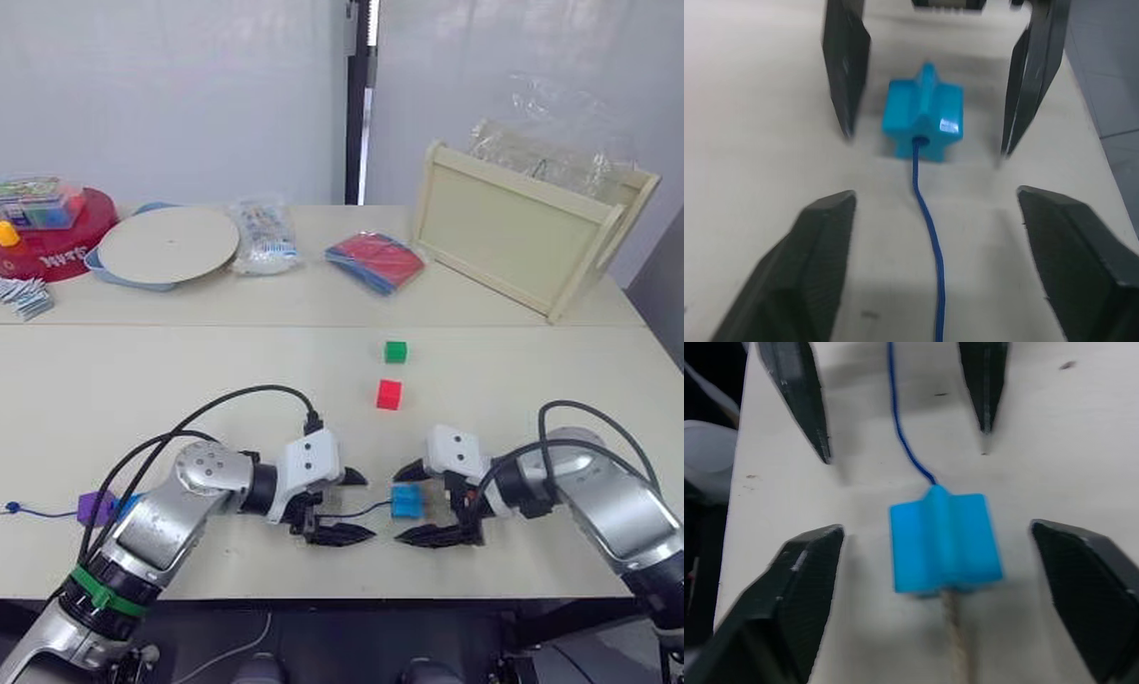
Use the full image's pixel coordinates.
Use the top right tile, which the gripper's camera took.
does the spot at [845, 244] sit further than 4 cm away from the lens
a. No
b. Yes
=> b
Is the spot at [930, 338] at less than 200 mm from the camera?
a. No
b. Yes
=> b
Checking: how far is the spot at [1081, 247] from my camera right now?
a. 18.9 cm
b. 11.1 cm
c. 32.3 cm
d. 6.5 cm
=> d
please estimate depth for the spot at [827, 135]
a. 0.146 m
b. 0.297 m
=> a
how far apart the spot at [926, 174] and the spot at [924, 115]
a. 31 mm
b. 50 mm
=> a
